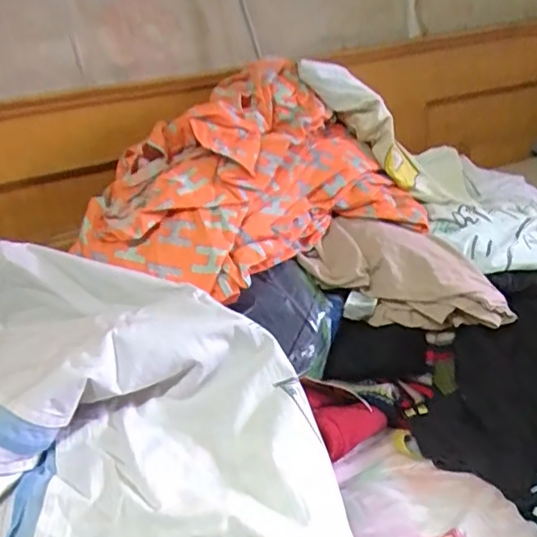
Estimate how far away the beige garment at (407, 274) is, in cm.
71.7
